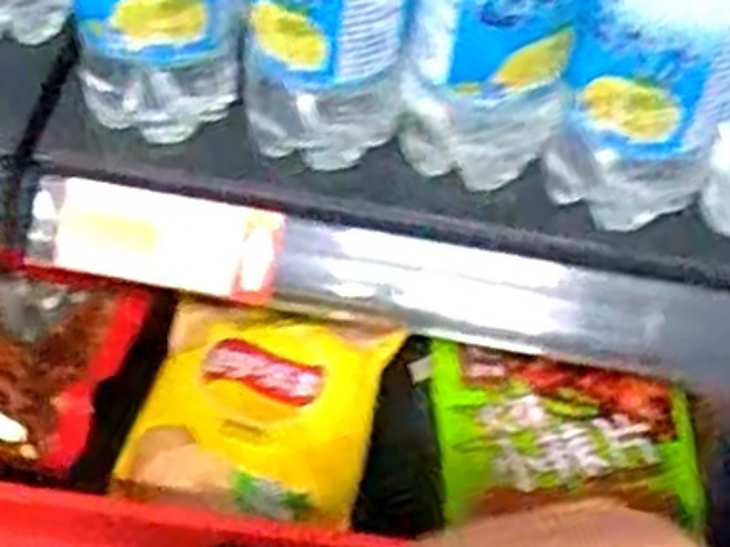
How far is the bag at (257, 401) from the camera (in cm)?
81.5
